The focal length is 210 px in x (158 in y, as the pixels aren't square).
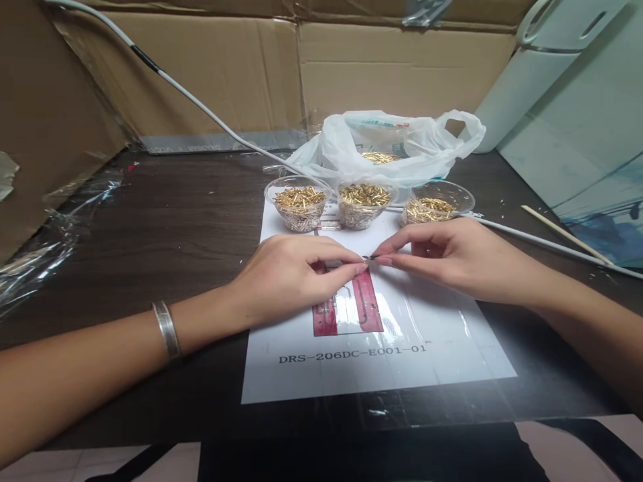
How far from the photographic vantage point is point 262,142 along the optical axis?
0.342m

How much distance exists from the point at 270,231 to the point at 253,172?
0.149 meters

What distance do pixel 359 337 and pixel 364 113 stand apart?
0.378m

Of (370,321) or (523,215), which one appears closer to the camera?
(370,321)

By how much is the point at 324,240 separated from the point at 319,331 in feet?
0.340

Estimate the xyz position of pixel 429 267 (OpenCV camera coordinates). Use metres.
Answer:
(0.080, 0.026, 0.155)

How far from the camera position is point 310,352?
0.170m

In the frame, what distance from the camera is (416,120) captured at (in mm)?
300

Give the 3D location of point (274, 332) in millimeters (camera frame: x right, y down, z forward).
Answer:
(-40, 102, 179)

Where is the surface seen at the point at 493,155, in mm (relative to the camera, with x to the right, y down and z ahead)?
(314, -209, 377)

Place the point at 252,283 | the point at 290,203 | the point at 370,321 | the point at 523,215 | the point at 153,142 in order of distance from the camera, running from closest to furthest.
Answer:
the point at 252,283, the point at 370,321, the point at 290,203, the point at 523,215, the point at 153,142

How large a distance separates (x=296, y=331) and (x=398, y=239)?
135 millimetres

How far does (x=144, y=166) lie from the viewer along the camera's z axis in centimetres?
32.3

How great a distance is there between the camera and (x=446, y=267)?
0.484 feet

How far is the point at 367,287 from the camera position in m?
0.206

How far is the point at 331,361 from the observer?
16.6 centimetres

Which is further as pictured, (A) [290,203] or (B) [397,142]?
(B) [397,142]

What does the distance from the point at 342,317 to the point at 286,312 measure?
6.3 cm

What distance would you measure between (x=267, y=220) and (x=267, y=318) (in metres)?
0.156

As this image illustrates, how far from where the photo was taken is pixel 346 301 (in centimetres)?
19.7

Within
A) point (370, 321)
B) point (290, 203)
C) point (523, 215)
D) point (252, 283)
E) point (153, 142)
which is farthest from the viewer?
point (153, 142)

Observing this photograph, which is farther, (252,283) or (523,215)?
(523,215)

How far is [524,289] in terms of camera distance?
0.131 m
